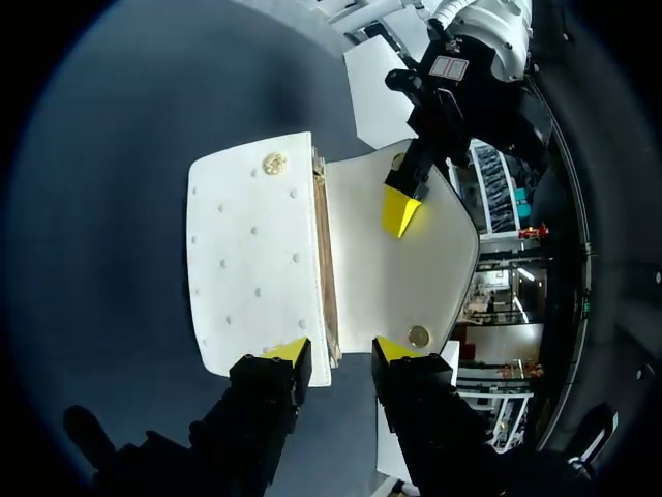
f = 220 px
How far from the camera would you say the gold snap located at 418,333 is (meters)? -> 0.166 meters
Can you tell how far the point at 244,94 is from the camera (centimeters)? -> 23.2 centimeters
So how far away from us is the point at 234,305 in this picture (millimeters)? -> 162 millimeters
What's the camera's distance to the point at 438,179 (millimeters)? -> 153 millimeters
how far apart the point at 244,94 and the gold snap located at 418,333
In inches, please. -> 14.6 inches
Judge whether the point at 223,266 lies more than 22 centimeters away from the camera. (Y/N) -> N
